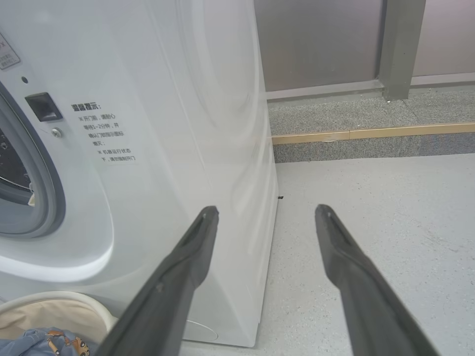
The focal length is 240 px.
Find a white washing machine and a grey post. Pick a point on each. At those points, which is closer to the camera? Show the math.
White washing machine: at (111, 130), depth ≈ 17.7 cm
Grey post: at (392, 60), depth ≈ 90.2 cm
Compare the depths: 17.7 < 90.2
Closer to the camera: white washing machine
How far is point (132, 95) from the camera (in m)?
0.161
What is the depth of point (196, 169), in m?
0.240
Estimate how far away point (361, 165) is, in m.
0.864
